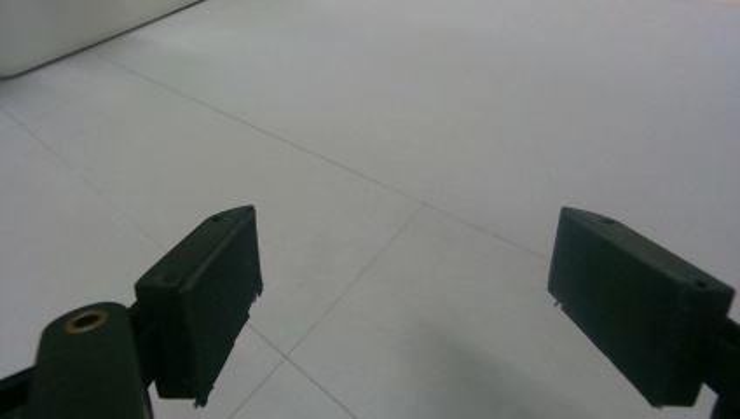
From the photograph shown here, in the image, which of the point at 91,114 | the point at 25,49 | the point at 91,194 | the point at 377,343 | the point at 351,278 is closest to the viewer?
the point at 377,343

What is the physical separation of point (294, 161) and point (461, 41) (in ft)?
0.583

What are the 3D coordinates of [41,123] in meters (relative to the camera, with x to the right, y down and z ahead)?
(-0.249, -0.065, 0.285)

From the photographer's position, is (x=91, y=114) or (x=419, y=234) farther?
(x=91, y=114)

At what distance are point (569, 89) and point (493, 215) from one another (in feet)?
0.398

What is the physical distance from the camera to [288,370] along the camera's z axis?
5.34 inches

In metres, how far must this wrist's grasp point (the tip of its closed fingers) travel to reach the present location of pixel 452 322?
0.051

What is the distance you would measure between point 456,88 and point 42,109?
0.321 metres

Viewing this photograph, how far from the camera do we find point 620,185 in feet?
0.585

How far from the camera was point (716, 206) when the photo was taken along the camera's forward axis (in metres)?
0.164

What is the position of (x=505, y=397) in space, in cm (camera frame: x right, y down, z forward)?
(4.4, 6.1, 12.2)

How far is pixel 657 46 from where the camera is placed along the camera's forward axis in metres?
0.262

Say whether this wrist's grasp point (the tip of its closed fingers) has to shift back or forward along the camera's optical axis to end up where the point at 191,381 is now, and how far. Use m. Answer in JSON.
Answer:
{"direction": "back", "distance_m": 0.043}

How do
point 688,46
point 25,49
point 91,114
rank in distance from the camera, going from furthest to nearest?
point 25,49
point 91,114
point 688,46

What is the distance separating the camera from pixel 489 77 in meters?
0.257

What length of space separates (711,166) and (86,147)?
36.4 centimetres

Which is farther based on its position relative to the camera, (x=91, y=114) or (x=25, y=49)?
(x=25, y=49)

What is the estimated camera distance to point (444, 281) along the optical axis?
0.505ft

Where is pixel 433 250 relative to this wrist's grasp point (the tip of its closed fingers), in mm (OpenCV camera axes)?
(19, 11, 52)

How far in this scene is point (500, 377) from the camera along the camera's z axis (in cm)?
12.6

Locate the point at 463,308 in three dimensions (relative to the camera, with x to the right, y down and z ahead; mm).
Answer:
(36, 38, 145)

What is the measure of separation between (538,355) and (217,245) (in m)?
0.112

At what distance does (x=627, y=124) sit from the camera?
0.682ft

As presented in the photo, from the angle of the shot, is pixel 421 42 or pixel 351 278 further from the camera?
pixel 421 42

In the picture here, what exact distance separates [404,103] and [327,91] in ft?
0.193

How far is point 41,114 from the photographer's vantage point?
294 mm

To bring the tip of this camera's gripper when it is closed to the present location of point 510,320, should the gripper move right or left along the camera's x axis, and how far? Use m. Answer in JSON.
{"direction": "right", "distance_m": 0.043}
